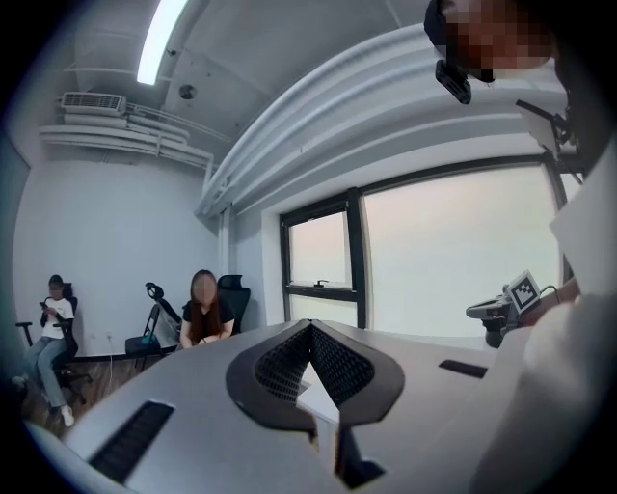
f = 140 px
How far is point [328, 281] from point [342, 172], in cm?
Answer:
distance from point [328, 281] to point [342, 172] is roughly 94 centimeters
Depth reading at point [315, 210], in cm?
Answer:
The z-distance from the camera to point [315, 210] is 139 centimeters.
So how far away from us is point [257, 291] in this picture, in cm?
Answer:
Along the camera's viewing axis, point [257, 291] is 154 centimeters out.
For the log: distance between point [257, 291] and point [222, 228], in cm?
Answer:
The segment joining point [257, 291] and point [222, 228] has a length of 99 centimeters.
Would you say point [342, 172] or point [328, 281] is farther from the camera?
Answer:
Comparing point [328, 281] and point [342, 172], the more distant object is point [328, 281].
